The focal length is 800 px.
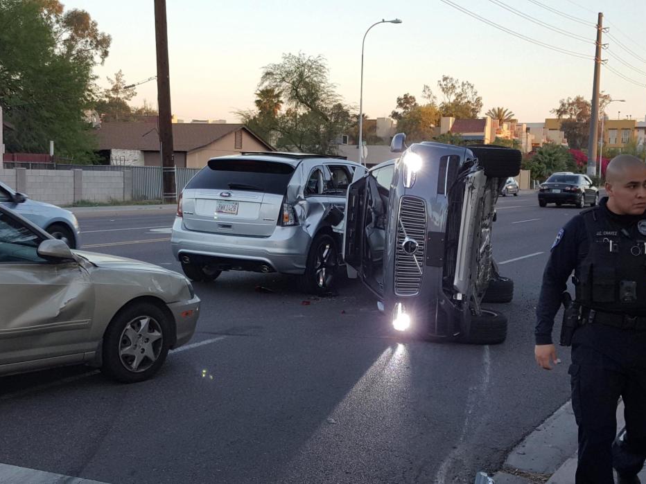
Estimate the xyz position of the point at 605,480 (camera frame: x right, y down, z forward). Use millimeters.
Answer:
(1333, 1129, 3791)

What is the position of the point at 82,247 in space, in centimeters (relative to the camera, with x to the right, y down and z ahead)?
(-416, 10, 1375)

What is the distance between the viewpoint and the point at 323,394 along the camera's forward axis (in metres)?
6.15

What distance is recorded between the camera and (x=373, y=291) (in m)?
8.66

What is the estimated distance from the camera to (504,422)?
18.7ft

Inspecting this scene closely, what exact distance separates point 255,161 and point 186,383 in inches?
174

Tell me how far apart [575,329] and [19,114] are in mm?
45846

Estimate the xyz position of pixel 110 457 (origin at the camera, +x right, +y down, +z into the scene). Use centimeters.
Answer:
(-125, 127, 468)

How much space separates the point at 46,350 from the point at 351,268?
14.7 feet

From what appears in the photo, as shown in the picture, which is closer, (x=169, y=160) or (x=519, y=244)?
(x=519, y=244)

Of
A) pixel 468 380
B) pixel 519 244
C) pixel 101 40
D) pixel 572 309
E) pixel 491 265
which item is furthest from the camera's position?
pixel 101 40

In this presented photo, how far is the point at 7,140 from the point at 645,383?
153ft

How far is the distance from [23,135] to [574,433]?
147 ft

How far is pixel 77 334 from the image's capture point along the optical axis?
568 centimetres

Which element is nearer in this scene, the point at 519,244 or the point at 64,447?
the point at 64,447

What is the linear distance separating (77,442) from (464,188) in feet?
12.8

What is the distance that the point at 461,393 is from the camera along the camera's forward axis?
6.34 metres

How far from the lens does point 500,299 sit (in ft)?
34.8

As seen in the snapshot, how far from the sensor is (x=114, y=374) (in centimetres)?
600

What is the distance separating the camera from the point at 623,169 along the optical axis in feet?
12.5

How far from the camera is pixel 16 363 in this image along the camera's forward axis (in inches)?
212

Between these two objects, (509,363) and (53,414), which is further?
(509,363)

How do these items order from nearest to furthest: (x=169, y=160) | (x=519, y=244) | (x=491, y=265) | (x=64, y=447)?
(x=64, y=447) → (x=491, y=265) → (x=519, y=244) → (x=169, y=160)
